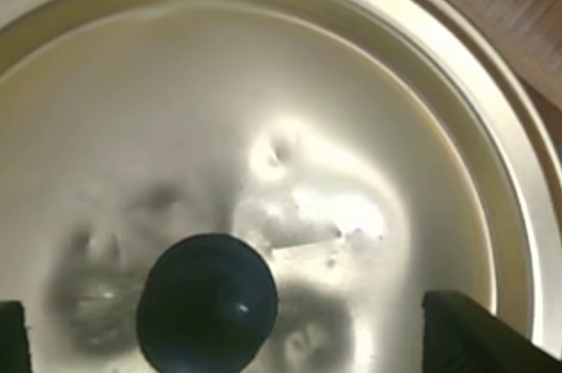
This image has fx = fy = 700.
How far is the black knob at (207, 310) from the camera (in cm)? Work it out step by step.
Actual span: about 2.5 cm
Edges: (149, 272), (260, 346)
Apparent span = sqrt((260 - 149)^2 + (346 - 272)^2) = 133 px
Distance = focal length * actual span / apparent span = 700 * 2.5 / 133 = 13.2 cm
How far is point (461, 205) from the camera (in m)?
0.160
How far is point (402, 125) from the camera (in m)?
0.158
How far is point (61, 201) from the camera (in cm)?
14.5
